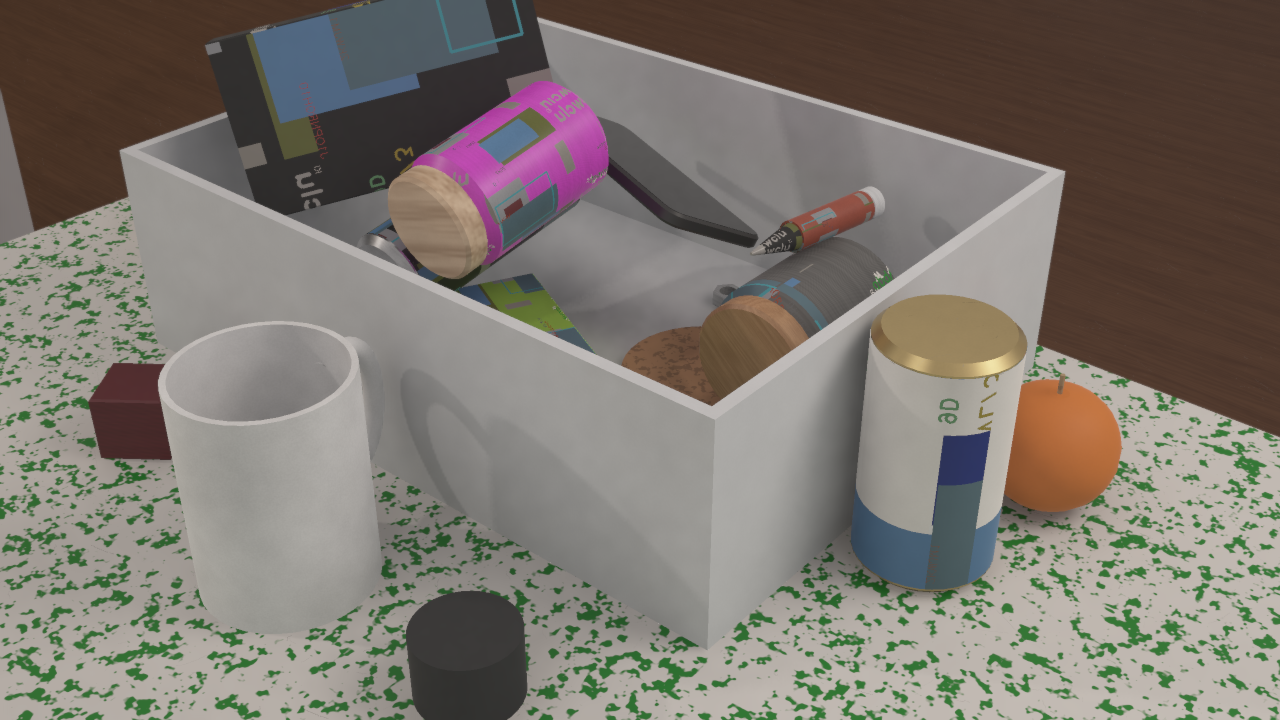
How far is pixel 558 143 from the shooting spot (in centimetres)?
75.0

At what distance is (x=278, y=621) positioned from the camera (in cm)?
64.8

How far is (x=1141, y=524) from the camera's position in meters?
0.717

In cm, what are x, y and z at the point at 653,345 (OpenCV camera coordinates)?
(0.8, -0.8, 84.5)

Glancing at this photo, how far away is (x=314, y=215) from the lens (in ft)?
2.990

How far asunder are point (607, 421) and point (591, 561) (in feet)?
0.267

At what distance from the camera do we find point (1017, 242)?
0.758 m

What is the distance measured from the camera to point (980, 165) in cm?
79.9

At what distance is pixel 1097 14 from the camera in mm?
3213

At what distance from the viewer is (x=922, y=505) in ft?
2.119

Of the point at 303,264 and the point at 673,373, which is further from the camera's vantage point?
the point at 673,373

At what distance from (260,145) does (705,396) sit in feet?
0.892

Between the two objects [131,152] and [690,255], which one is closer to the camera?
[131,152]

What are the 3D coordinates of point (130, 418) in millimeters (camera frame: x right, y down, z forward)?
(-255, 29, 748)

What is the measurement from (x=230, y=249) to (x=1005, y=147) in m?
2.059

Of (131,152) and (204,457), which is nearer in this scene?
(204,457)

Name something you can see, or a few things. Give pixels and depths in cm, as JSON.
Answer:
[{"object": "can", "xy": [935, 440], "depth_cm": 62.7}, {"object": "phone", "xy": [669, 189], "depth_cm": 81.5}]

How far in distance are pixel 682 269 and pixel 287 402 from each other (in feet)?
1.049
